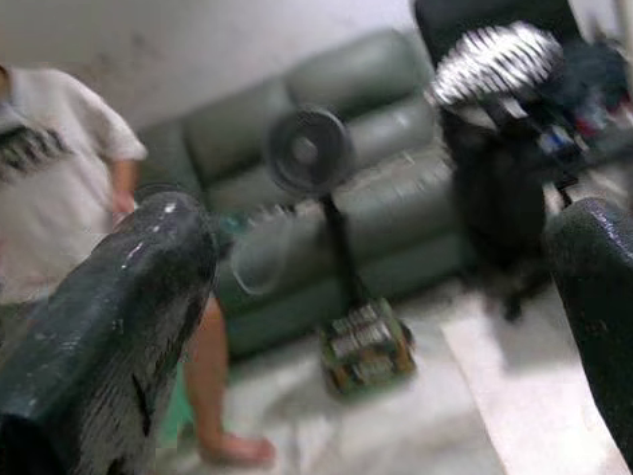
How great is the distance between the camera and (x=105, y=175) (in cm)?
130.3

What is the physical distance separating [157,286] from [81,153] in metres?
1.282

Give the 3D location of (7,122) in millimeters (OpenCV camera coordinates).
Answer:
(-646, -241, 1159)

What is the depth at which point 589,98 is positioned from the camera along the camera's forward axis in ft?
3.518

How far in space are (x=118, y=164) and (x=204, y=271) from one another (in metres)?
1.331

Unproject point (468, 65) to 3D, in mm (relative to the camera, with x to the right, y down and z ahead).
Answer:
(340, -384, 1173)

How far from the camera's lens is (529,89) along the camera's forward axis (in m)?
1.099

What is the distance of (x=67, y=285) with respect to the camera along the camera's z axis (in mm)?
76

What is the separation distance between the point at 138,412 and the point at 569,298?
69 mm

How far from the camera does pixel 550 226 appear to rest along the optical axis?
98 millimetres

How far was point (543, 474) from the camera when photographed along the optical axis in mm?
1020

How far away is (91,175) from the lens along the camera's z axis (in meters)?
1.265

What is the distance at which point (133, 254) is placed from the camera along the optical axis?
2.98 inches

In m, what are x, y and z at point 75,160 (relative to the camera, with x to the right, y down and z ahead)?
(-0.535, -0.173, 1.230)

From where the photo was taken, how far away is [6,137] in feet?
3.842
